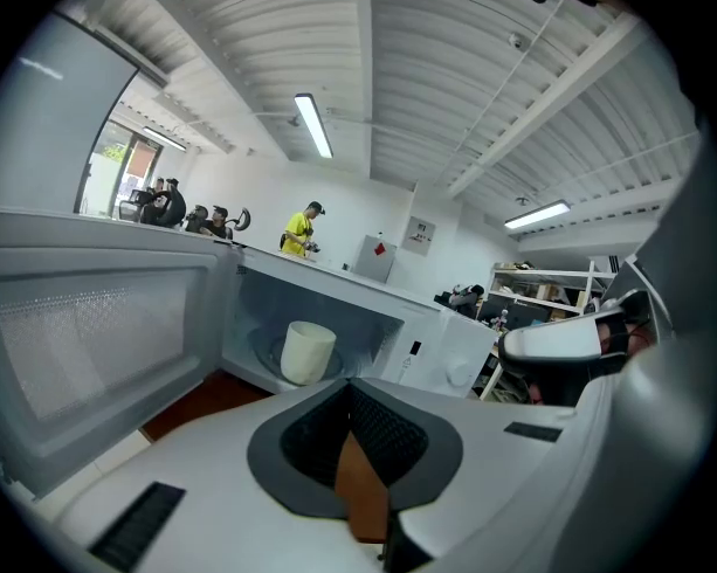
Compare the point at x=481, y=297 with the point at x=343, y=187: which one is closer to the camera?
The point at x=481, y=297
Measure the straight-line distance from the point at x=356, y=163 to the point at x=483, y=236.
2.87m
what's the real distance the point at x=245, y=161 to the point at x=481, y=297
4.91m
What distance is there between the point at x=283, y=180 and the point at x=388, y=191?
2.09m
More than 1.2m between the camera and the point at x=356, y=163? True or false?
True
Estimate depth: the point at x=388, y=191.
3.11m
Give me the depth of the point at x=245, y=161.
2.98m
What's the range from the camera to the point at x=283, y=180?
3.05m
